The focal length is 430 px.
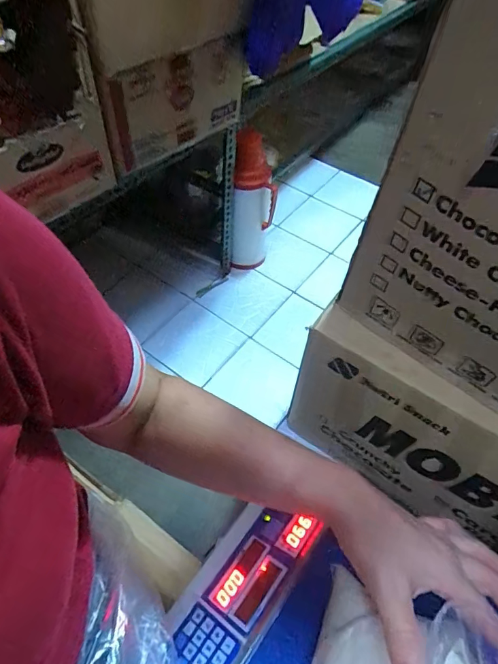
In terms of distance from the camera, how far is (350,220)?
1.41m

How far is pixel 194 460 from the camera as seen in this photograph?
359 mm

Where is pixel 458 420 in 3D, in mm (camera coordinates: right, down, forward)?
(296, 124, 600)

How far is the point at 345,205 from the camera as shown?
141.9 cm

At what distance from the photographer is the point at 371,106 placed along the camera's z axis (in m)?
1.32

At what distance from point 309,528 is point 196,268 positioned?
901mm

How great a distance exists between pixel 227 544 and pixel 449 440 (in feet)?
1.17

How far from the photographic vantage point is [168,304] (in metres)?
1.20

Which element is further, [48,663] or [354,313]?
[354,313]

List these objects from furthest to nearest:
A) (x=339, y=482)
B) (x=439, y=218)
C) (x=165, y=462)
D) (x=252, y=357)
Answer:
1. (x=252, y=357)
2. (x=439, y=218)
3. (x=165, y=462)
4. (x=339, y=482)

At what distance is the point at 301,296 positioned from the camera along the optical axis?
1199 mm

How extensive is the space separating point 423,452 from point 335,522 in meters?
0.43

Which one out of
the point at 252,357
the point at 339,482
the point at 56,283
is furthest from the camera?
the point at 252,357

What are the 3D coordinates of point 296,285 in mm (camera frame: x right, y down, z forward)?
(136, -132, 1206)

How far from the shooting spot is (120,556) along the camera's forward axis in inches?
17.58

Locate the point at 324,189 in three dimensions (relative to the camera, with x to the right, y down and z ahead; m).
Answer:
(0.258, -0.485, 1.448)

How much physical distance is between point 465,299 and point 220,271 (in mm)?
806

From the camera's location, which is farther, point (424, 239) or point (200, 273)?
point (200, 273)

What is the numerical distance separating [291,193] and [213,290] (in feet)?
1.64

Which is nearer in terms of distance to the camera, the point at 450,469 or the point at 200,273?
the point at 450,469

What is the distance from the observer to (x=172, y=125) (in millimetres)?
723

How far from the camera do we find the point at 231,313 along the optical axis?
1.15 meters

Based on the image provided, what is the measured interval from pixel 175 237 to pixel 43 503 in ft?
3.66
